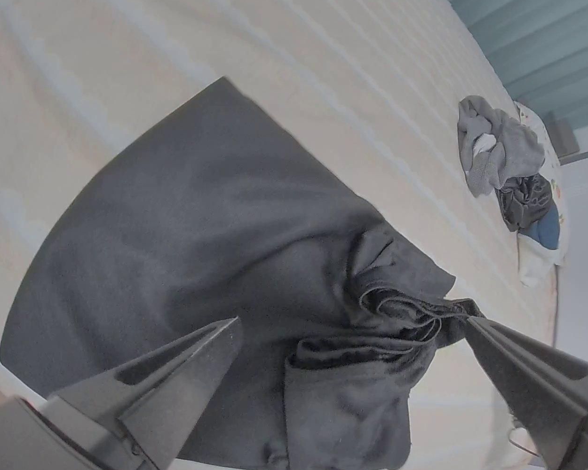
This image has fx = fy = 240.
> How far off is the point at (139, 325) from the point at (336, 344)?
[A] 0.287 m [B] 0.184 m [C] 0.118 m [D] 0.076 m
C
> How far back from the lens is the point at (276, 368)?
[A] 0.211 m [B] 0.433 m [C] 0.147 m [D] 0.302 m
C
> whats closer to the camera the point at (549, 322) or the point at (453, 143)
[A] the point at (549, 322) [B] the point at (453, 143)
B
